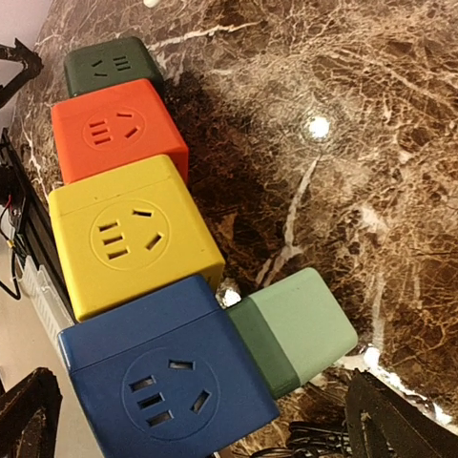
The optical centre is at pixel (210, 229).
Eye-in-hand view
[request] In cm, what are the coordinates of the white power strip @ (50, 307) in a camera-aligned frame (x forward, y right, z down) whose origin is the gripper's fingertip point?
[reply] [25.5, -18.9, 4.0]
